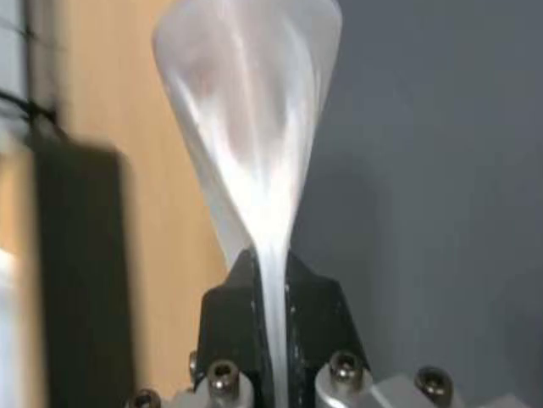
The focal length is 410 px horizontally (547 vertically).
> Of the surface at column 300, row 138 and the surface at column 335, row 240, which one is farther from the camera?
the surface at column 335, row 240
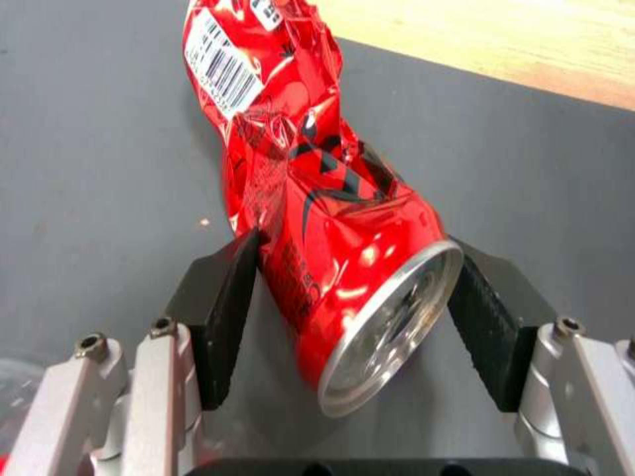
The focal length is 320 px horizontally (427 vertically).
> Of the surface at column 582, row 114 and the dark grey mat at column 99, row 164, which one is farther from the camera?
the surface at column 582, row 114
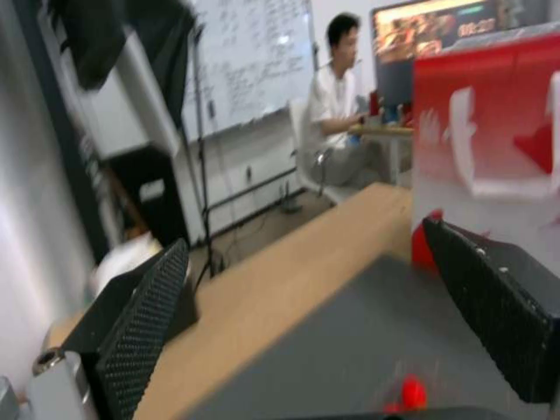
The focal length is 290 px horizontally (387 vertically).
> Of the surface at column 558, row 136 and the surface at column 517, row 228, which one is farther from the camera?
the surface at column 517, row 228
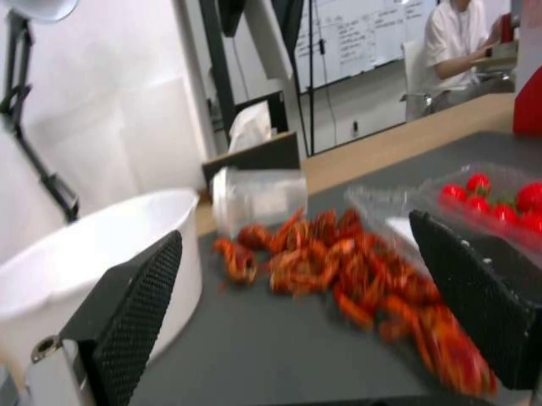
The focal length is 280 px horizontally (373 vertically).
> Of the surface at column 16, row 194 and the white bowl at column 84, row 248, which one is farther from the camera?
the surface at column 16, row 194
